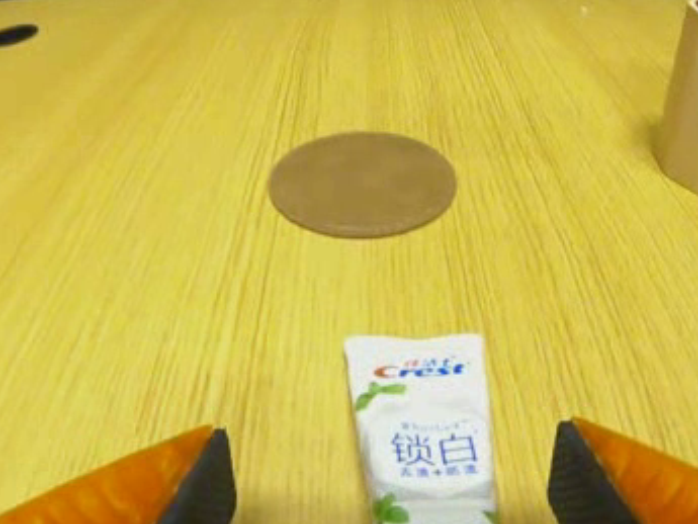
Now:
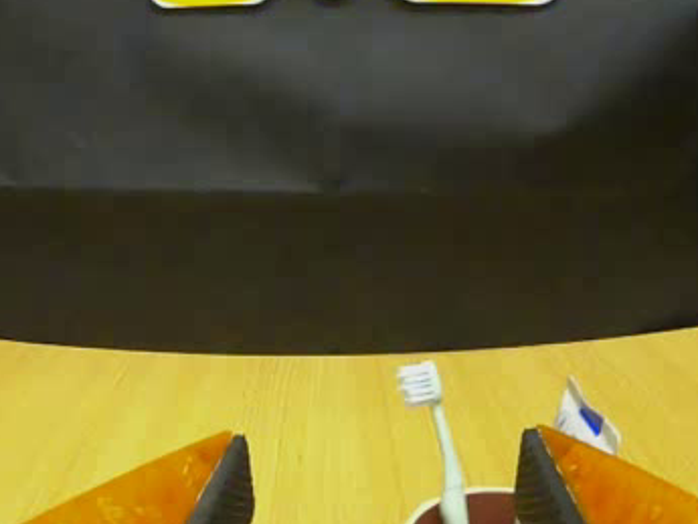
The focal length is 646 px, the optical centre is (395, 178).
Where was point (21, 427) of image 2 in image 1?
[245, 35]
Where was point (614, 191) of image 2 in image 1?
out of view
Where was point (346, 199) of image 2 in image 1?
out of view
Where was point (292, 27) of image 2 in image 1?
out of view
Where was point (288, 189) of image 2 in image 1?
out of view
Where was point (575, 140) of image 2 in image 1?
out of view
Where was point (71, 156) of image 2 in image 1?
out of view
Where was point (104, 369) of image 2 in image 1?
out of view
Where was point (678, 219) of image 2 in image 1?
out of view
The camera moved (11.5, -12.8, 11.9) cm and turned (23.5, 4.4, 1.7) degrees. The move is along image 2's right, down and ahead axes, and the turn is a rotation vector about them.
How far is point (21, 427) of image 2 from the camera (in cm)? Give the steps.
In image 1: (245, 35)
Lens distortion: too large to triangulate
Depth by eye ≈ 39.1 cm
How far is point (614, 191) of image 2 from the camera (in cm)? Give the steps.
In image 1: out of view, so can't triangulate
Depth by eye ≈ 54.9 cm
